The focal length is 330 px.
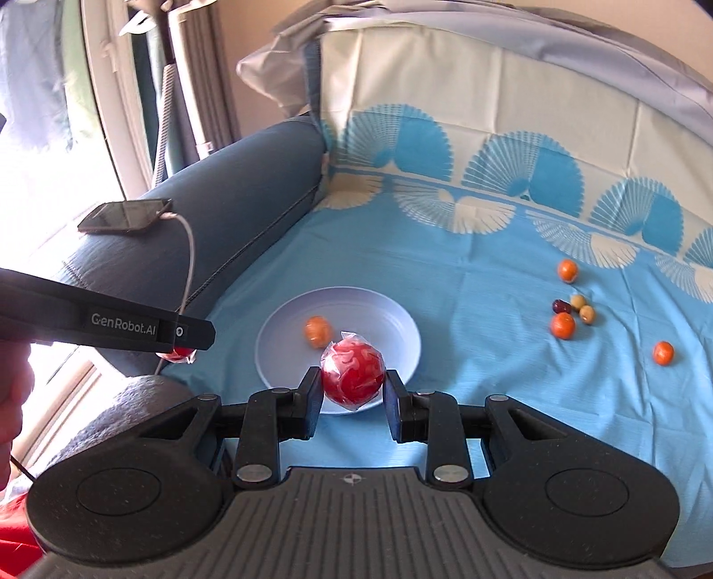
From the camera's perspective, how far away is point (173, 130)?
765mm

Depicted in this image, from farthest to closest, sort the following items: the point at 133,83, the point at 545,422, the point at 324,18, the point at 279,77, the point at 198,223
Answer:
the point at 133,83
the point at 279,77
the point at 324,18
the point at 198,223
the point at 545,422

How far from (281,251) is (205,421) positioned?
52.3 centimetres

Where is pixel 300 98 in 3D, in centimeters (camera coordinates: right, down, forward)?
(-13.8, -51.5, 74.4)

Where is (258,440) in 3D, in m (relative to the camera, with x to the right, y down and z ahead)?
(-0.022, 0.033, 0.070)

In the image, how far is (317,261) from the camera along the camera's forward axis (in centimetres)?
54.9

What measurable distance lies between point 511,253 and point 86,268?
65.6 centimetres

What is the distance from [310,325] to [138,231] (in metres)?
0.27

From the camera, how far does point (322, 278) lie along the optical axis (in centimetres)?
51.7

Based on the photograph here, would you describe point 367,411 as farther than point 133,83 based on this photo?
No

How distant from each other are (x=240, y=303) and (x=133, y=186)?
926 millimetres

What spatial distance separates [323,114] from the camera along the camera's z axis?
0.70 metres

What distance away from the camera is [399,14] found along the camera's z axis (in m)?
0.51

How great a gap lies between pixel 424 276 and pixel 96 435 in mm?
487

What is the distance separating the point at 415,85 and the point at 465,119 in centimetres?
12.7

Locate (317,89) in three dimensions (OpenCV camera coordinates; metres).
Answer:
(-0.085, -0.496, 0.679)

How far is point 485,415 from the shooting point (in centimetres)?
8.8

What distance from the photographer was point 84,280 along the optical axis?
1.017 feet

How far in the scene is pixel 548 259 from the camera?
523 millimetres

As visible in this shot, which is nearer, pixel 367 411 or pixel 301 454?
pixel 301 454

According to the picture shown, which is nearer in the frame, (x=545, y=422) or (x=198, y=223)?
(x=545, y=422)

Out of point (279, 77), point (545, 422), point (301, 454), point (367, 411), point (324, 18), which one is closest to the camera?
point (545, 422)

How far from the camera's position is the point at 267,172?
57.2 centimetres
